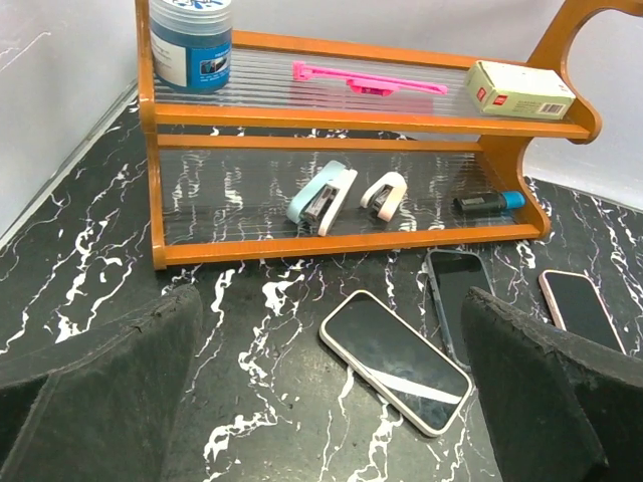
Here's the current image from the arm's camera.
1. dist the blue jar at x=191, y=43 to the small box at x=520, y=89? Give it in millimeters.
Approximately 333 mm.
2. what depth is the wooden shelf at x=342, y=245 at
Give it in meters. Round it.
Approximately 0.48 m.
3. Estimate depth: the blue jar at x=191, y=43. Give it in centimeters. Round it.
Approximately 34 cm.
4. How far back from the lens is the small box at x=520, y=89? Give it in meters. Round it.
Approximately 0.45 m.
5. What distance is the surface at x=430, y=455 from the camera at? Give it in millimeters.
Approximately 380 mm.
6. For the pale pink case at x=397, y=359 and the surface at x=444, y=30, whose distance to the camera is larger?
The surface at x=444, y=30.
